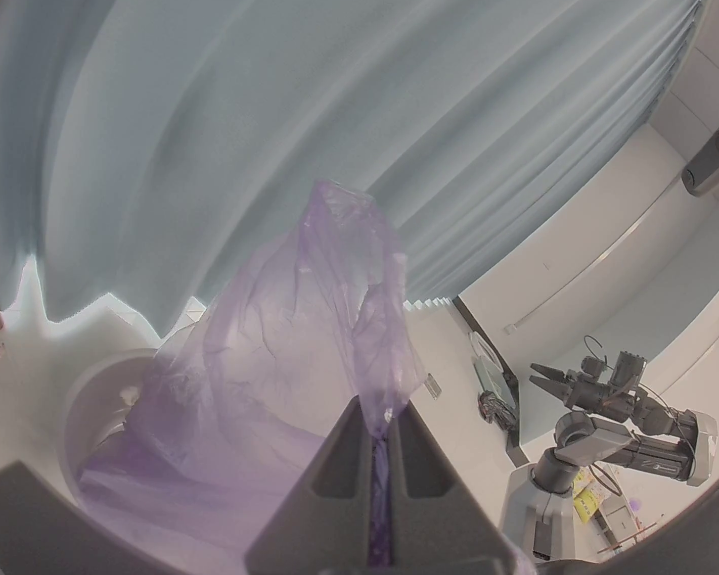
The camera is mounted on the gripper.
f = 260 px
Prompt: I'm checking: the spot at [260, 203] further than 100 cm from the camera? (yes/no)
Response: No.

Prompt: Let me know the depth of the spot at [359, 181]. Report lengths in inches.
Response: 16.4 in.

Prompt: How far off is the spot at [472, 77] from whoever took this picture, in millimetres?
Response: 310 mm.

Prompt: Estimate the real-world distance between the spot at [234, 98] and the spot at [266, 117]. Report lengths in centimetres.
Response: 5.0 cm.

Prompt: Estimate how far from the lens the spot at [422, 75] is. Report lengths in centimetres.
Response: 31.7 cm.

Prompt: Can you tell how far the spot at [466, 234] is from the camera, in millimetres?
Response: 1044 mm.

